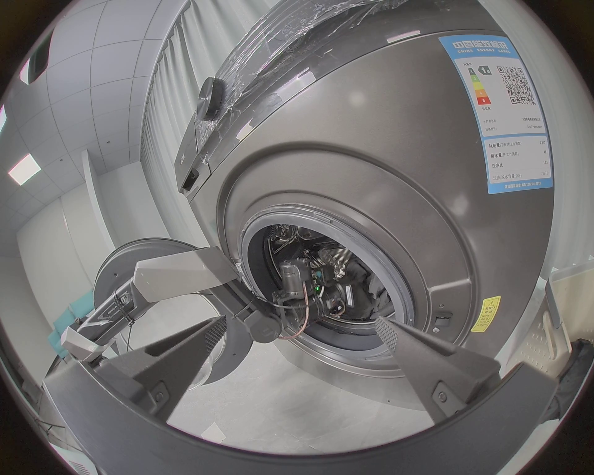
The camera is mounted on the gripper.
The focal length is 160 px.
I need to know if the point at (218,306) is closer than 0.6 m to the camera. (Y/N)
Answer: Y
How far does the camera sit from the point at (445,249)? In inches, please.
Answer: Estimated at 4.1 in.
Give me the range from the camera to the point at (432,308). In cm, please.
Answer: 13.2 cm or so.
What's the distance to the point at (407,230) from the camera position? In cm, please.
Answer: Around 12.0 cm.
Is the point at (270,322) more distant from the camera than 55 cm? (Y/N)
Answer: N
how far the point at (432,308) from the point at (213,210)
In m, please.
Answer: ~0.380 m
